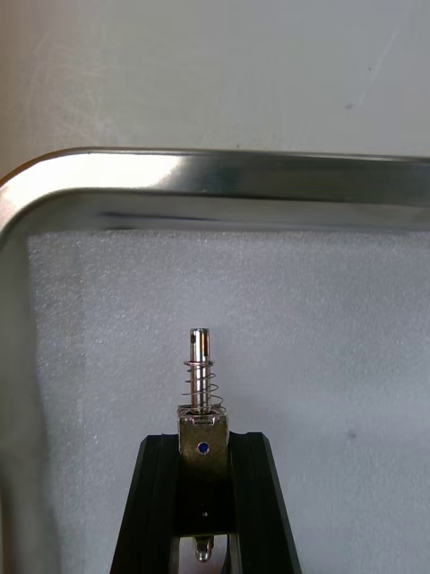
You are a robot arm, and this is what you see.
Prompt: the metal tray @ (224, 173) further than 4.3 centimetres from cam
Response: Yes

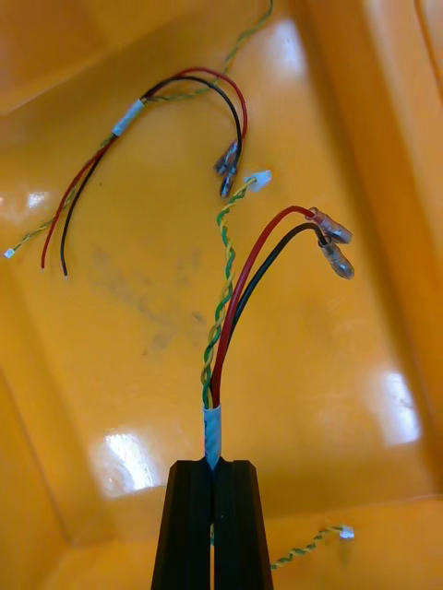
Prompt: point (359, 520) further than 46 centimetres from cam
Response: No

